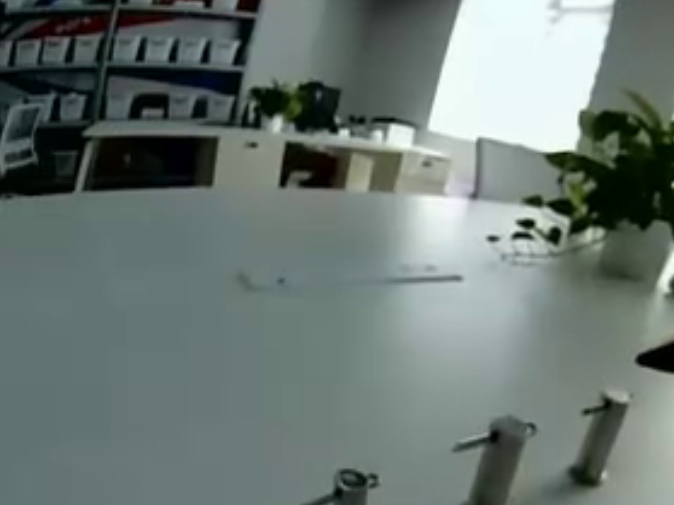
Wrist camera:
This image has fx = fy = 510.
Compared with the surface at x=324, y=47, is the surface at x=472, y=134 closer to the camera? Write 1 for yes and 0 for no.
1
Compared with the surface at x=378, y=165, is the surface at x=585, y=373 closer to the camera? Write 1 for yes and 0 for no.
1
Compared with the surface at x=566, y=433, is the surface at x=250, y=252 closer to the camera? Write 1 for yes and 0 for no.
0
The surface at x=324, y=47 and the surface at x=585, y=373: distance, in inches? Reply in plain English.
215.7 inches or so.
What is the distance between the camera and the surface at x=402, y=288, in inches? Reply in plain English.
It's about 23.7 inches away.
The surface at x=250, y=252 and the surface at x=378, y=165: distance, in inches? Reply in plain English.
My estimate is 119.3 inches.
